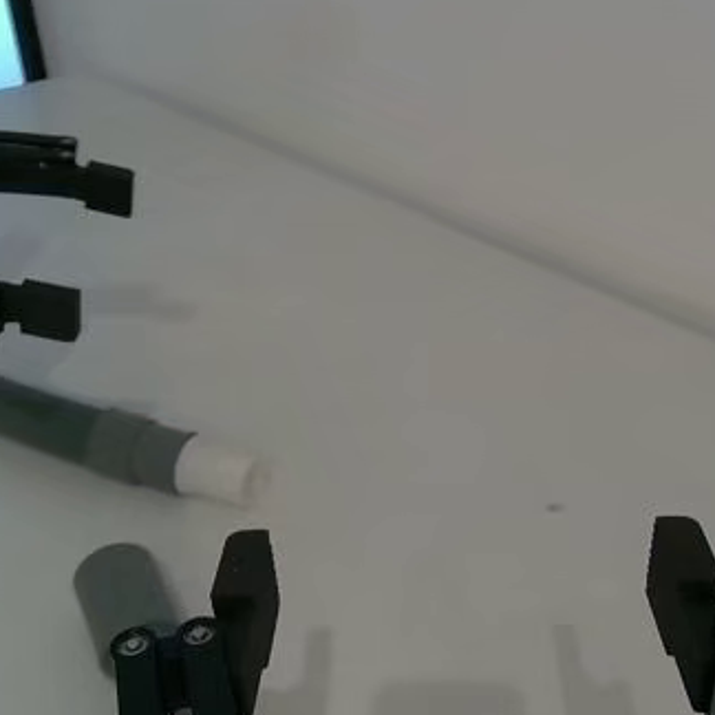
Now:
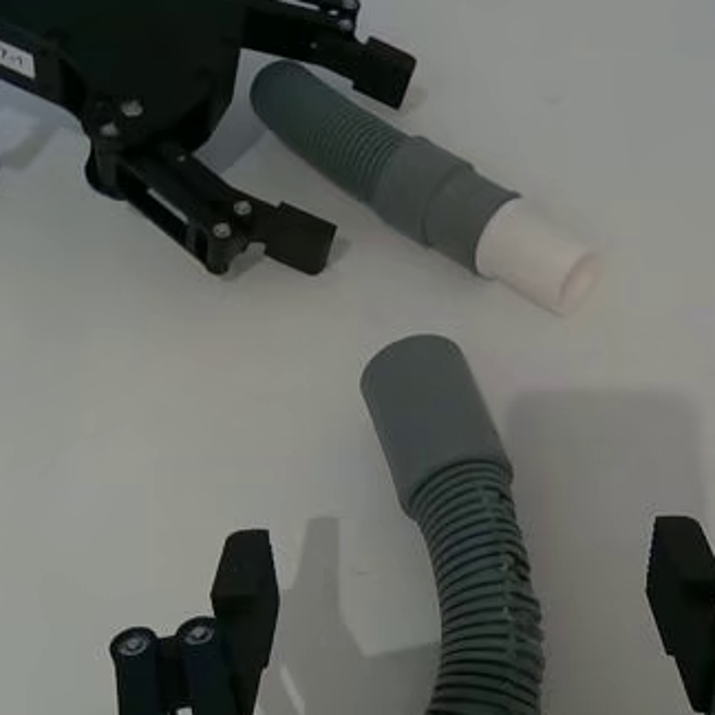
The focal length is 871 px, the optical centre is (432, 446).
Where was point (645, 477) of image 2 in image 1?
[299, 635]
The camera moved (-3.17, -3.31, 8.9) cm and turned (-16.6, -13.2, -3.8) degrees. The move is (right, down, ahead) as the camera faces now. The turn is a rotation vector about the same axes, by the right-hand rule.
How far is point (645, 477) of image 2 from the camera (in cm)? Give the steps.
Match in image 1: (299, 635)
Lens distortion: small
Without the rotation = (299, 635) rotated by (16.6, 13.2, 3.8) degrees = (499, 376)
Shift in x = 499 - 645 = -146 px
Pixels from centre = 499 - 432 = 67 px
Depth = (focal length * move right - pixels from centre * move ahead) / shift = (871 * (-3.17) - 67 * 8.9) / (-146) = (-2761.07 - 596.3) / (-146) = -3357.37 / (-146) = 23.0 cm
